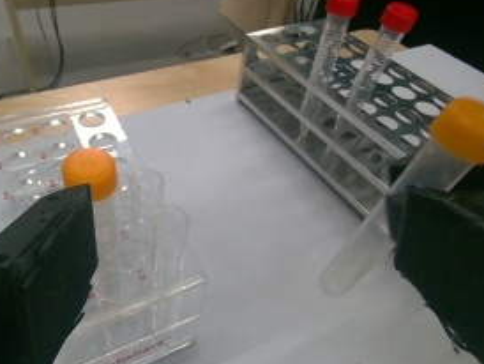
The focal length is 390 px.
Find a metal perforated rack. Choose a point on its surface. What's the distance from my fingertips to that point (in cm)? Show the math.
Where the fingertips would meet: pixel (240, 206), depth ≈ 11.2 cm
Metal perforated rack: pixel (348, 156), depth ≈ 29.6 cm
Ahead = object depth - fingertip depth = 29.6 - 11.2 = 18.4 cm
Right of the fingertips ≈ 10.0 cm
Down from the fingertips ≈ -3.6 cm
Straight-line distance = sqrt(ahead^2 + right^2 + down^2) = sqrt(18.4^2 + 10.0^2 + (-3.6)^2) = 21.2 cm
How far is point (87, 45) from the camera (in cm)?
187.3
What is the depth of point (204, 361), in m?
0.223
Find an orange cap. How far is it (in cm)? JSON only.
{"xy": [470, 128], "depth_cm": 11.6}
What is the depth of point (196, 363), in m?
0.222
